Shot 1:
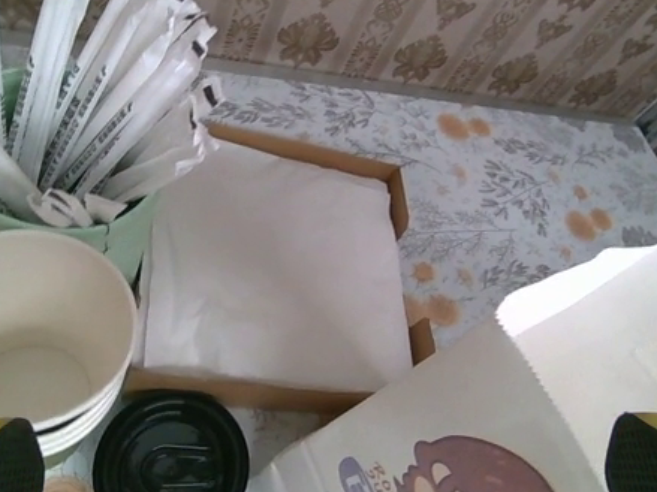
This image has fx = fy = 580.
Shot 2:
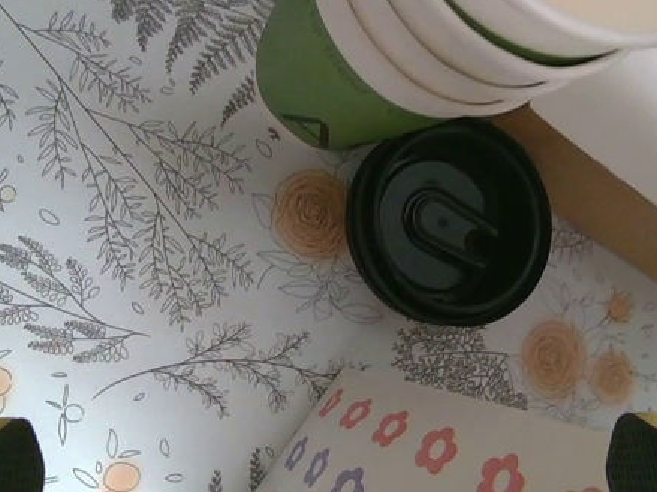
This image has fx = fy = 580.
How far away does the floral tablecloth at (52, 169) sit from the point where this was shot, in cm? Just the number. 21.7
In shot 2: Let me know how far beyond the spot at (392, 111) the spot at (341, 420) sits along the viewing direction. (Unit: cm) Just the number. 4.7
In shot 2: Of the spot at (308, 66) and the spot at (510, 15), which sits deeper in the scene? spot at (308, 66)
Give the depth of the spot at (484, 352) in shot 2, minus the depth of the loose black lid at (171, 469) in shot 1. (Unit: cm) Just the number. -7.0
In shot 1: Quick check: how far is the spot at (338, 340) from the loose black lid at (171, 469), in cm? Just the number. 13.9
